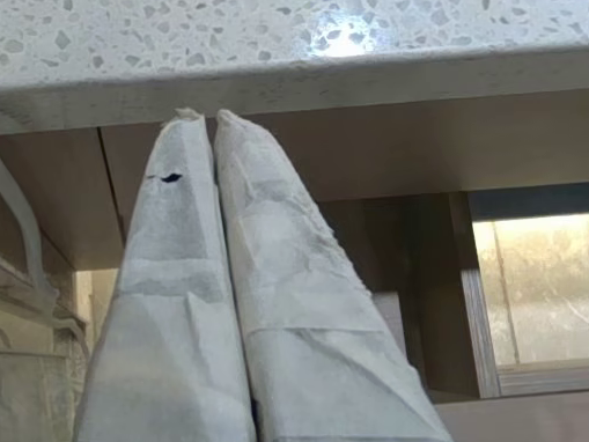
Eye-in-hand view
Range to the spot at (x=446, y=328)? In metres, please. Number only.
Answer:
0.610
Say the depth of the spot at (x=579, y=251). In metres, please. Number only.
Answer:
0.734
Estimate the true distance between the spot at (x=509, y=277) and the spot at (x=579, y=251). In metres, please. Number only.
Answer:
0.071
Roughly how far is the spot at (x=562, y=351) from the spot at (x=446, y=328) in the actual scene? In metres, please. Number only.
Answer:
0.161
